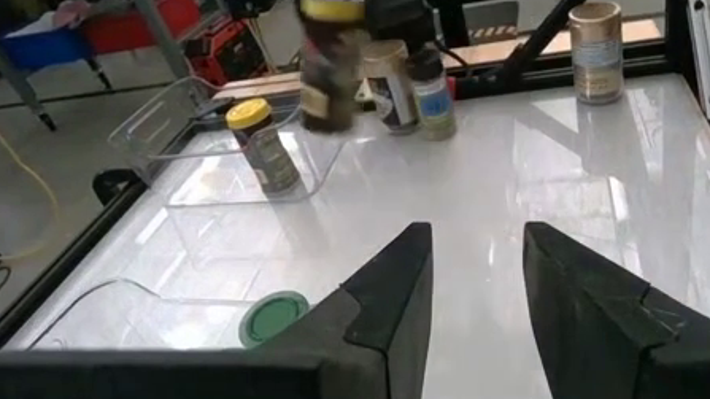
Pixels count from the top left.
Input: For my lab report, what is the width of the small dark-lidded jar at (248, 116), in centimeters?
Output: Looks like 4.3 cm.
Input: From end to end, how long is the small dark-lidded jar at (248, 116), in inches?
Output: around 4.6 in
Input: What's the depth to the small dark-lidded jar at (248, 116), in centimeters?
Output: Maybe 57.3 cm.
